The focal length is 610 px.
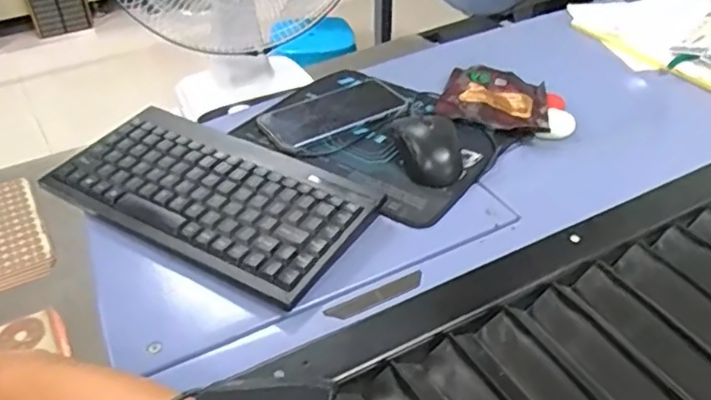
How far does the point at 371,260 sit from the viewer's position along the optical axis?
0.505 meters

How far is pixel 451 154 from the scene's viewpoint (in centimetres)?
59.3

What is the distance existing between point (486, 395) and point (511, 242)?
0.149 m

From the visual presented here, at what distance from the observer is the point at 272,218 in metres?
0.511

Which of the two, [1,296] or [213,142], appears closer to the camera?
[213,142]

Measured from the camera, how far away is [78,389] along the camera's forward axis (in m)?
0.335

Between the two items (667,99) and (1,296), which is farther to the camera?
(1,296)

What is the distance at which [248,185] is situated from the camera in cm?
54.6

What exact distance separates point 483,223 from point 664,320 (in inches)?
6.36

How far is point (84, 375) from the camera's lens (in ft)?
1.120

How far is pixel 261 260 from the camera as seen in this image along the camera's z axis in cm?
47.8

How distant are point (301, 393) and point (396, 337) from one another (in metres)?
0.143

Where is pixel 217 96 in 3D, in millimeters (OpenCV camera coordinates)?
(-276, -207, 1210)

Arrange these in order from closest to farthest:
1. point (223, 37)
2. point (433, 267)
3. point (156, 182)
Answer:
point (433, 267) < point (156, 182) < point (223, 37)

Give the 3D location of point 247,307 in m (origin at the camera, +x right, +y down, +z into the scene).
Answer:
(-0.082, 0.082, 0.461)

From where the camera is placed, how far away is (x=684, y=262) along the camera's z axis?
0.514 m

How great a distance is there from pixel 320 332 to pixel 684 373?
0.268 meters

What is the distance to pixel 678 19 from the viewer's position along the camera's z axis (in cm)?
82.7

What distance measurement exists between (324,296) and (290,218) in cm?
7.6

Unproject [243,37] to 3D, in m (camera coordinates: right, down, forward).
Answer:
(-0.208, -0.302, 1.126)

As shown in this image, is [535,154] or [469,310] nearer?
[469,310]

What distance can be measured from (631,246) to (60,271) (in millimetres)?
744

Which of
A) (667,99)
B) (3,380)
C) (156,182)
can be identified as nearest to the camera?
(3,380)
